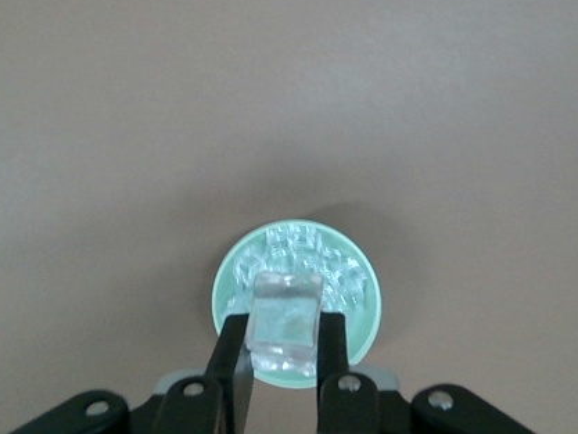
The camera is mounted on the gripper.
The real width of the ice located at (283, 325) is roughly two centimetres.
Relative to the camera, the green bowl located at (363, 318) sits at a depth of forty-three centimetres.
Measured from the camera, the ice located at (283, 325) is fifteen centimetres away.
